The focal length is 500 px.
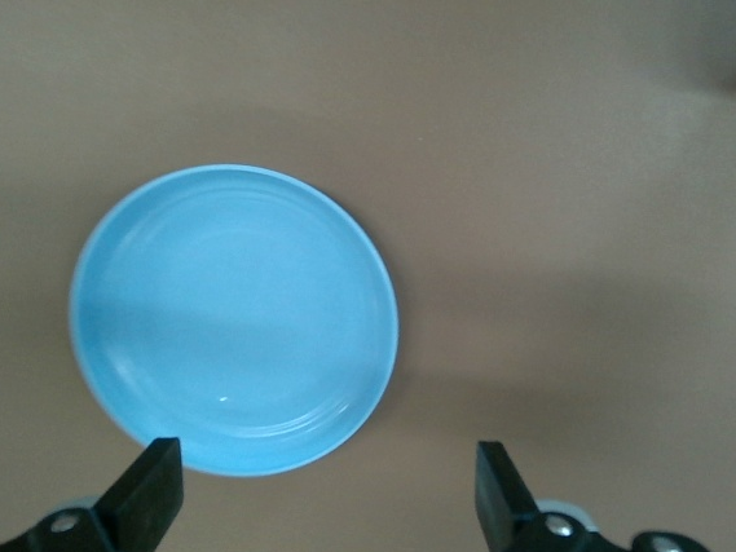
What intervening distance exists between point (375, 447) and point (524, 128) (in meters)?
0.231

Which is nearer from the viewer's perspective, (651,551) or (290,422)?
(651,551)

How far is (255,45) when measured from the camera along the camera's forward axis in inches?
11.51

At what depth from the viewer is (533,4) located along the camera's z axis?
286mm

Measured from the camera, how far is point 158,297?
321 millimetres

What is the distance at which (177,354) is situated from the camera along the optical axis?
330 mm

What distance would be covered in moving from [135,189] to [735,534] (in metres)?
0.477

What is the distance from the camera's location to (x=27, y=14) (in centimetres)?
29.0

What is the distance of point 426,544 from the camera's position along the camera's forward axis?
363mm

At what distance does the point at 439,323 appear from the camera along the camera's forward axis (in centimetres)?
32.8

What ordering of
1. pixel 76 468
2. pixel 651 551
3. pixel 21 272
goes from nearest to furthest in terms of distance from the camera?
pixel 651 551, pixel 21 272, pixel 76 468

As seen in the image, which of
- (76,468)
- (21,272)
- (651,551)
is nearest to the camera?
(651,551)

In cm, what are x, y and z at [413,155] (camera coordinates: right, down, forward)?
(2.8, -7.4, 30.5)

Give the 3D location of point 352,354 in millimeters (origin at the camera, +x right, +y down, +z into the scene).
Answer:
(-10, 51, 326)

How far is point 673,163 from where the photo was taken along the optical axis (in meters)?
0.304

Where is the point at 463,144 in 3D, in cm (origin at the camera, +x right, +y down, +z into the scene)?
(5.8, -8.0, 30.3)

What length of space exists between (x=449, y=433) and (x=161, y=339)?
0.667ft

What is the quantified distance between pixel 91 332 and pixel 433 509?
26.2 cm

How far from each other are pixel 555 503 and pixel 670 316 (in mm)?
153

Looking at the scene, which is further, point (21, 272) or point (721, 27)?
point (21, 272)

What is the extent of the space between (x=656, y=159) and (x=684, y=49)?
0.064 meters

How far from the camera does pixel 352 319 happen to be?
32.2 centimetres

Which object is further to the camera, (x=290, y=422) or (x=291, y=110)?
(x=290, y=422)
